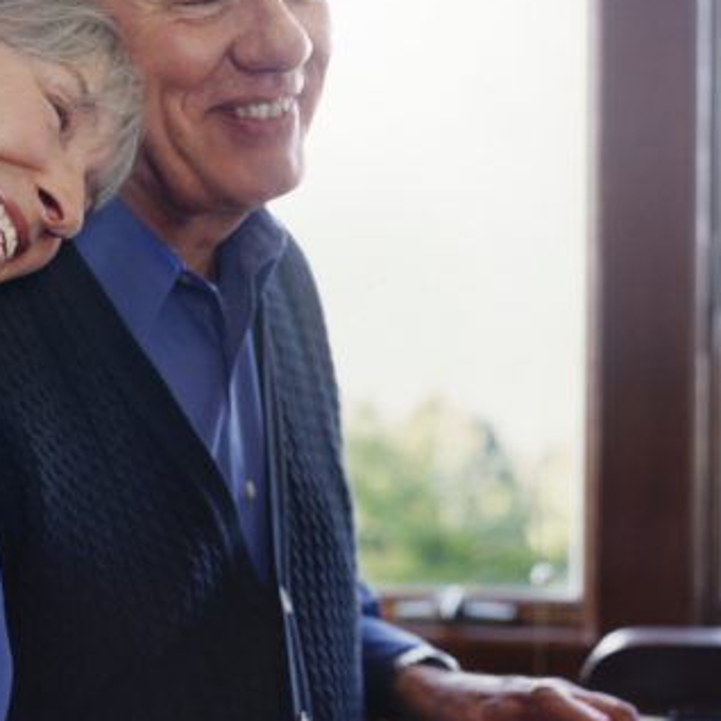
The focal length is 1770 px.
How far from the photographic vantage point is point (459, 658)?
257 cm

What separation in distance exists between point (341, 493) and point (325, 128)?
1064mm

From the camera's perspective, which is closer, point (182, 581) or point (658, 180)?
point (182, 581)

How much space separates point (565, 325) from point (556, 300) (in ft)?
0.13

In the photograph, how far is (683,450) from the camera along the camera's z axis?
2475 millimetres

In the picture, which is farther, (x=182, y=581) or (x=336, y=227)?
(x=336, y=227)

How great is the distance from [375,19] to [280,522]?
4.25 ft

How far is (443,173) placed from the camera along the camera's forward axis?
266 centimetres

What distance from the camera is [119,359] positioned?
1.44 m

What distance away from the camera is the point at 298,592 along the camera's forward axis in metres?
1.56

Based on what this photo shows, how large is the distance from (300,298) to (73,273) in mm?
372

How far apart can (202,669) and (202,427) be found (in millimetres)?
234

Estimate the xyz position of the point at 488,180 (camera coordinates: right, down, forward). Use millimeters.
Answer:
(189, -265, 2631)

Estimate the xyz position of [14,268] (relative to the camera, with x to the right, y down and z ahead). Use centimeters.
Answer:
(-24, -6, 126)

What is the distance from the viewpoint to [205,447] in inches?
57.0

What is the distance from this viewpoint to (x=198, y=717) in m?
1.44

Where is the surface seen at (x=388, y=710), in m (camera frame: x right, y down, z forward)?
(0.03, 0.35, 1.78)

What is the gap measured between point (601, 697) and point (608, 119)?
1.18 meters

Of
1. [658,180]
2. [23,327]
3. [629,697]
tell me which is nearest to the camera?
[23,327]

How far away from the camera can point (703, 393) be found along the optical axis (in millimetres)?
2490

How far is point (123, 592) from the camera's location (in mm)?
1405

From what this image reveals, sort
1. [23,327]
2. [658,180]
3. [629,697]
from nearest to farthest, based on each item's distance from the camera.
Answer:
[23,327] → [629,697] → [658,180]

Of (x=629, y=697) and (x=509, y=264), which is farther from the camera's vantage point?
(x=509, y=264)
